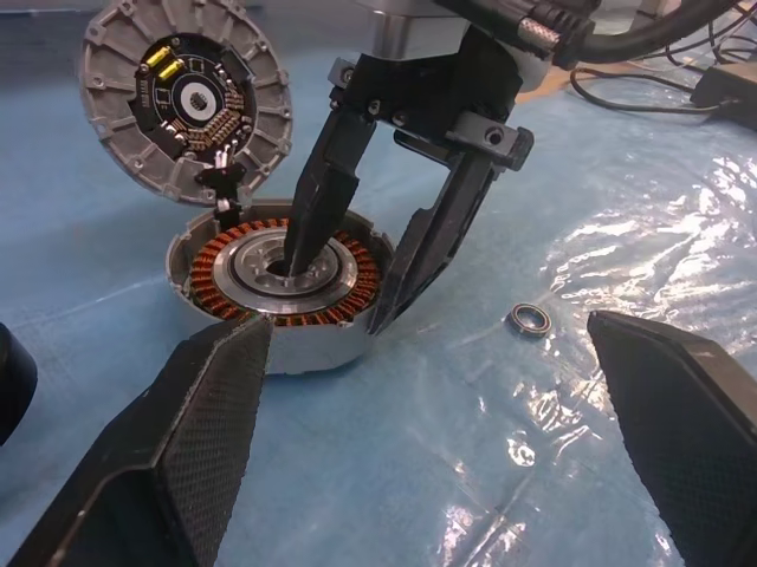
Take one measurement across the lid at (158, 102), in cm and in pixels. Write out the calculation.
Real size ≈ 9.0 cm
Endpoints: (83, 102), (290, 102)
Size in the image = 290 - 83 = 207 px
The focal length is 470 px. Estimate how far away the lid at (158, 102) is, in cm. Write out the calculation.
Depth = focal length · real size / size in the image = 470 · 9.0 / 207 = 20.4 cm
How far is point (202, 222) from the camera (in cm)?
21.1
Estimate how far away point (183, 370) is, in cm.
7.2
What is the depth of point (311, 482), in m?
0.150
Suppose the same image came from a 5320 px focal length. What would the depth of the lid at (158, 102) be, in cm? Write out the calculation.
Depth = focal length · real size / size in the image = 5320 · 9.0 / 207 = 231.3 cm
